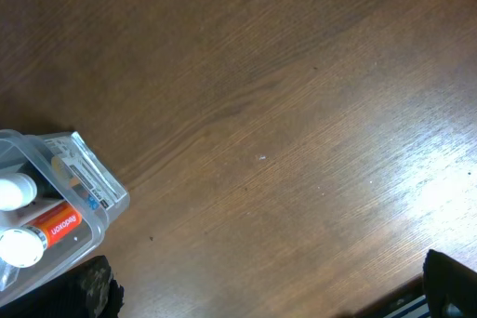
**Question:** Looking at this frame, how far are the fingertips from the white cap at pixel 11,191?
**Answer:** About 259 millimetres from the white cap at pixel 11,191.

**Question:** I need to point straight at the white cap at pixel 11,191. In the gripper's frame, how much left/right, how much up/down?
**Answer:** The in-plane displacement from the gripper axis to the white cap at pixel 11,191 amounts to 207 millimetres left and 56 millimetres down.

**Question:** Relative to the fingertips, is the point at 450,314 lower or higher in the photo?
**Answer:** The point at 450,314 is lower in the photo.

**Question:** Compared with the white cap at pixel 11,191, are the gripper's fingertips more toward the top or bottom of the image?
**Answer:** The gripper's fingertips are closer to the bottom edge than the white cap at pixel 11,191.

